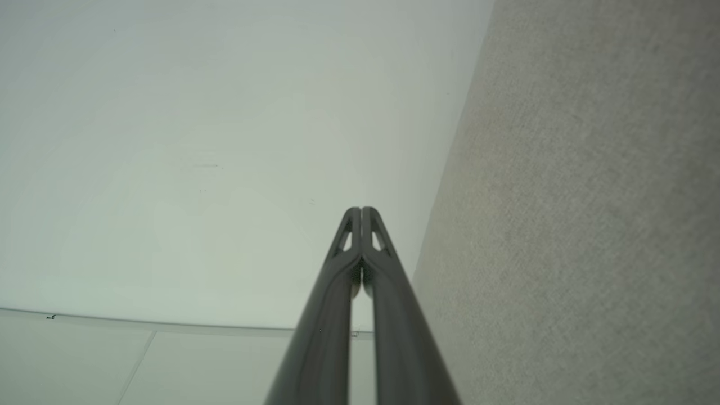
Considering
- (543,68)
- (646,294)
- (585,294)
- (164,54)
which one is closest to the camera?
(646,294)

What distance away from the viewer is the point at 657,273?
0.388ft

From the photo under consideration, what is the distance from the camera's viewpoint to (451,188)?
0.38m

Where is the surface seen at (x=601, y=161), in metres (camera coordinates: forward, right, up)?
(0.150, 0.137, 0.020)

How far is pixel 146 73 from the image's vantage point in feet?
1.50

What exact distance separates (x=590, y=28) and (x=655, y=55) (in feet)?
0.17

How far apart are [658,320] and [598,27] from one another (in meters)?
0.16

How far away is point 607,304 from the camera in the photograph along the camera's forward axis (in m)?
0.14

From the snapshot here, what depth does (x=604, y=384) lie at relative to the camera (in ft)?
0.46

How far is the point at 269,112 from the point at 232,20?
14.8 cm

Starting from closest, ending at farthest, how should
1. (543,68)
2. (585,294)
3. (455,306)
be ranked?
(585,294)
(543,68)
(455,306)

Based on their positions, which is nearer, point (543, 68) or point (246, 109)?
point (543, 68)

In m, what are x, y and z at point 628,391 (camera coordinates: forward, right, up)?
(0.127, 0.135, -0.097)

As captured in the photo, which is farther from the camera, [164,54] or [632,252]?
[164,54]

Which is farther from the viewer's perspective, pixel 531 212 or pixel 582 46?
pixel 531 212

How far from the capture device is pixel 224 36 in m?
0.44

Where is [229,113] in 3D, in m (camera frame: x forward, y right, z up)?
(0.492, -0.231, 0.152)

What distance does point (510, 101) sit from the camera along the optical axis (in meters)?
0.24

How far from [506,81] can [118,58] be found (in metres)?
0.59

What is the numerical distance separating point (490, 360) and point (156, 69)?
627mm

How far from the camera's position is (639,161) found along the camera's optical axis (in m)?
0.13

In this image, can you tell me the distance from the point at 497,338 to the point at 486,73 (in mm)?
269

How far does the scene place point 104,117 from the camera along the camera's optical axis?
0.49 metres
